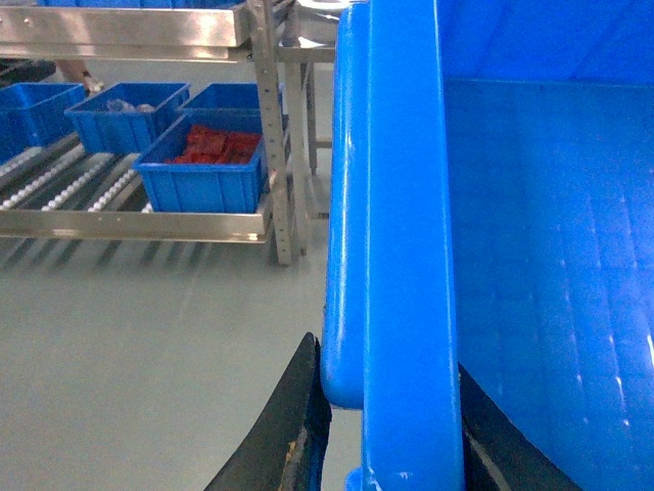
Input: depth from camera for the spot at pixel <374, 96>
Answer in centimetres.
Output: 8.1 centimetres
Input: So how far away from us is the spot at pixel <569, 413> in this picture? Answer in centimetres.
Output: 21.2 centimetres
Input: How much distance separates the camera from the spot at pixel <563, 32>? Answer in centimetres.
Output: 24.6 centimetres
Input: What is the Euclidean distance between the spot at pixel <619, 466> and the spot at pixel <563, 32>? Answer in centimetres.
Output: 24.2 centimetres
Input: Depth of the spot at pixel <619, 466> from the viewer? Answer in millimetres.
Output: 201 millimetres
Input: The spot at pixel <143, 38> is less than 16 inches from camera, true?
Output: no
